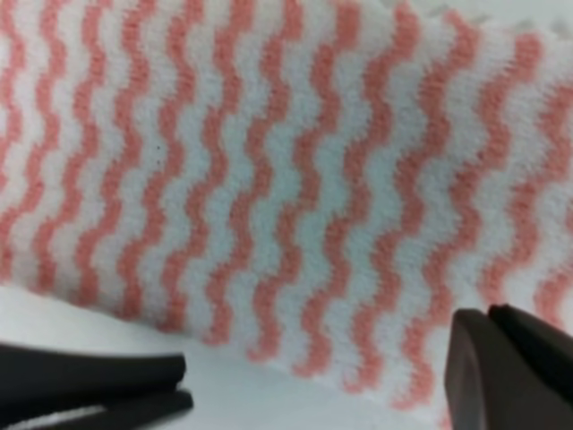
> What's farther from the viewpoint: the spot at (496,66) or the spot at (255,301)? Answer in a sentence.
When the spot at (496,66) and the spot at (255,301) are compared by camera distance, the farther is the spot at (255,301).
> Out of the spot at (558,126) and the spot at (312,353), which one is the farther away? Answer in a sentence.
Between the spot at (558,126) and the spot at (312,353), the one lying at greater depth is the spot at (312,353).
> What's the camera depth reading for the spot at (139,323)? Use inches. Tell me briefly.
The spot at (139,323) sits 6.9 inches from the camera.
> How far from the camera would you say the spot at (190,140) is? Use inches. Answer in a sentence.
Measured from the camera, the spot at (190,140) is 6.2 inches away.
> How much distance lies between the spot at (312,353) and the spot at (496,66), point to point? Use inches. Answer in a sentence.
The spot at (312,353) and the spot at (496,66) are 3.6 inches apart.
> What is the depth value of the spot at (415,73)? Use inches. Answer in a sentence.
The distance from the camera to the spot at (415,73) is 5.6 inches.
